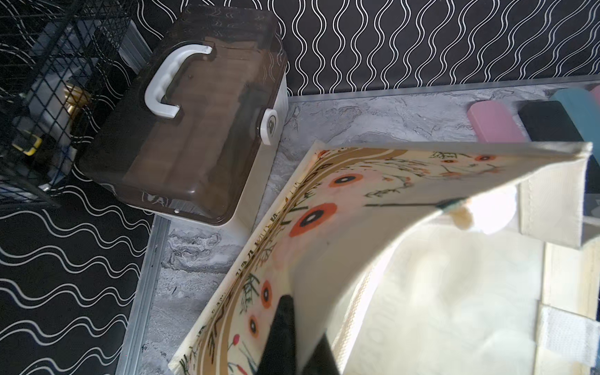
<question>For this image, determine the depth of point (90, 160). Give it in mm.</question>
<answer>286 mm</answer>
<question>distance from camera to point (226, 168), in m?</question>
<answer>0.302 m</answer>
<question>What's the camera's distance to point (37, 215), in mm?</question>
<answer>302 mm</answer>
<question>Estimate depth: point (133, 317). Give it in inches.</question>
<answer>17.0 in</answer>
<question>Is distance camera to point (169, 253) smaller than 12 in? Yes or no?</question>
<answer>No</answer>
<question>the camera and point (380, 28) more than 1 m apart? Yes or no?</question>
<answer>No</answer>
